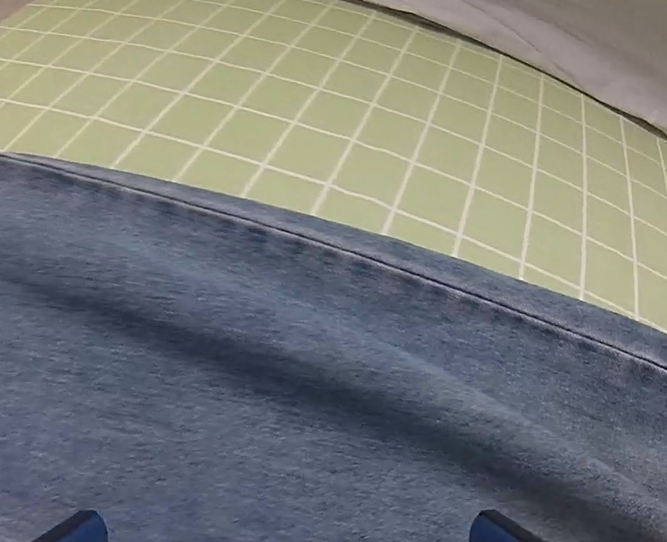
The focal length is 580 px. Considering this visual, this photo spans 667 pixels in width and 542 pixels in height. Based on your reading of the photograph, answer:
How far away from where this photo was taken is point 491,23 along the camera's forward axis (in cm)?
45.9

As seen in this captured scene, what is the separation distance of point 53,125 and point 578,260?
328 millimetres

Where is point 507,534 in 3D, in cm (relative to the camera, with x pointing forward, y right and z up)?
(11.2, 3.9, -5.6)

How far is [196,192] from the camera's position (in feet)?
0.87

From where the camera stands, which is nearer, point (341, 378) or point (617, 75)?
point (341, 378)

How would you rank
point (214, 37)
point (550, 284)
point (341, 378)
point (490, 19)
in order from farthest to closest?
point (490, 19) → point (214, 37) → point (550, 284) → point (341, 378)

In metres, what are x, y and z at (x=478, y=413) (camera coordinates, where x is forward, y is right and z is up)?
(0.209, 0.056, -0.053)

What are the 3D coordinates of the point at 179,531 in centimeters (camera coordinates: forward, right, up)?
(18.2, -5.4, -9.0)

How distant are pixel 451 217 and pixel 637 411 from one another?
14.4 cm

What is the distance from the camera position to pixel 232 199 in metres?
0.27

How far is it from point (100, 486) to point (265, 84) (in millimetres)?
281

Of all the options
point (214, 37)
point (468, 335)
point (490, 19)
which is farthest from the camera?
point (490, 19)

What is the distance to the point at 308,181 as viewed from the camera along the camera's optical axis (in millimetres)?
317

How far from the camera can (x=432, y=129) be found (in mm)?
370

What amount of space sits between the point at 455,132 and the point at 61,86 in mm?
268

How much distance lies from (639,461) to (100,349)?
24.6 centimetres

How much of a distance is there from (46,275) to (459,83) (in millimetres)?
326

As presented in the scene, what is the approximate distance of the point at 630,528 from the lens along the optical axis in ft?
0.61

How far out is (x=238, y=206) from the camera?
26.4 centimetres

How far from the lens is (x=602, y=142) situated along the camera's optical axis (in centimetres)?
41.0

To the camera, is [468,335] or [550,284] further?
[550,284]

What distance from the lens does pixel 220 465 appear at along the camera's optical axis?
0.662 feet

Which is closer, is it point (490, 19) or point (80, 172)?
point (80, 172)
